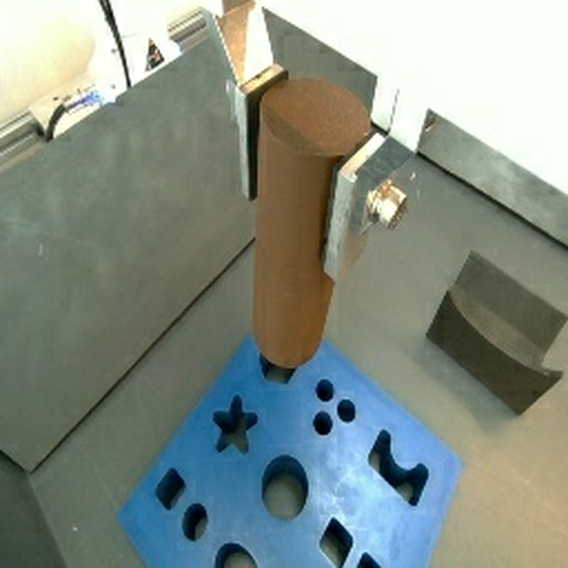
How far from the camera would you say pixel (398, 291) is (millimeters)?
478mm.
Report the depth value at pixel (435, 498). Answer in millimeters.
313mm.
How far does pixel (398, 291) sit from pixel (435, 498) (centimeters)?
Looks like 21.7cm.
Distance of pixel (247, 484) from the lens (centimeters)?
Maybe 32.2cm.
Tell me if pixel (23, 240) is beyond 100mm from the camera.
yes
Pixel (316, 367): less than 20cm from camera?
no
